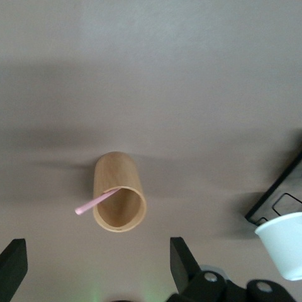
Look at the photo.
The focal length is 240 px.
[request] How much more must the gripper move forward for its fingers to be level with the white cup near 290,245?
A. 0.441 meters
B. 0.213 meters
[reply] B
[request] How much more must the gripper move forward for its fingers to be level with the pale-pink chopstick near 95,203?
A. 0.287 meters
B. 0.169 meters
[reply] B
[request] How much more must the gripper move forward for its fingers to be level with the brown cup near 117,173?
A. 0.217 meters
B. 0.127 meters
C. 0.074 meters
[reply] A
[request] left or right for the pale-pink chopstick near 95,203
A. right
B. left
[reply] B
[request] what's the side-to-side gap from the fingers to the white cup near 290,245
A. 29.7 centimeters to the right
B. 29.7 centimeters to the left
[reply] A
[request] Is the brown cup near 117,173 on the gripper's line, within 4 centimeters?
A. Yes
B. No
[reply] A
